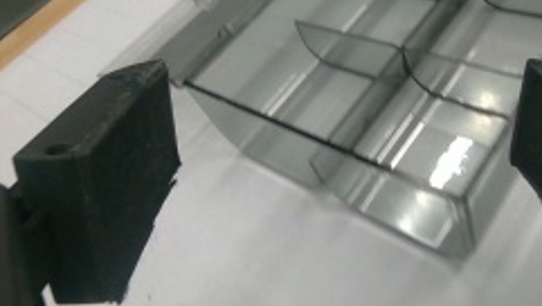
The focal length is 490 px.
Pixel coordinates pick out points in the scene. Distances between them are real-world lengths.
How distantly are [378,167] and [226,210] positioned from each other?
90 millimetres

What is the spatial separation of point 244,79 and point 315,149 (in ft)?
0.239

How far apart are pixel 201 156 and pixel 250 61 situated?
0.051 metres

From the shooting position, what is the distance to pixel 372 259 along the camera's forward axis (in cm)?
16.9

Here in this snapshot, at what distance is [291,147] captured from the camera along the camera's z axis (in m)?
0.171

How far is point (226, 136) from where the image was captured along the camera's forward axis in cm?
21.9

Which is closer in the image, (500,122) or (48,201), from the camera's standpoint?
(48,201)

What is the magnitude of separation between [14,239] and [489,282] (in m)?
0.133

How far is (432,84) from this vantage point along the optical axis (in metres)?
0.203

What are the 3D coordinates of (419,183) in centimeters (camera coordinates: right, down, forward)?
(4.0, 0.8, 12.7)

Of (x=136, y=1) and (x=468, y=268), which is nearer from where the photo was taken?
(x=468, y=268)

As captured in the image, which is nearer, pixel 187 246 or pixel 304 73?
pixel 187 246

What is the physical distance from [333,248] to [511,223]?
62 mm

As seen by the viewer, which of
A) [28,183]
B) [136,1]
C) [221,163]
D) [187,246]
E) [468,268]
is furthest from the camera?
[136,1]

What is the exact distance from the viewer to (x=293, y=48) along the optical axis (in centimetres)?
23.2

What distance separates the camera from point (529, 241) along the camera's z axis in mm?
151

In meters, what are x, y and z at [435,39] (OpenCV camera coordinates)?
(0.073, -0.051, 0.209)

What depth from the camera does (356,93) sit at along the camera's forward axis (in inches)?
8.58

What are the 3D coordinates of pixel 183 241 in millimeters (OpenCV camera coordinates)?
(-35, 36, 207)

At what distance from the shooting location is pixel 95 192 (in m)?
0.078

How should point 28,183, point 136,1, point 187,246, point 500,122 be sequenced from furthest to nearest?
point 136,1
point 187,246
point 500,122
point 28,183

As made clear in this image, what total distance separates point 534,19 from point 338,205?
0.400 feet

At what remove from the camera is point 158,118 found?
0.333 ft
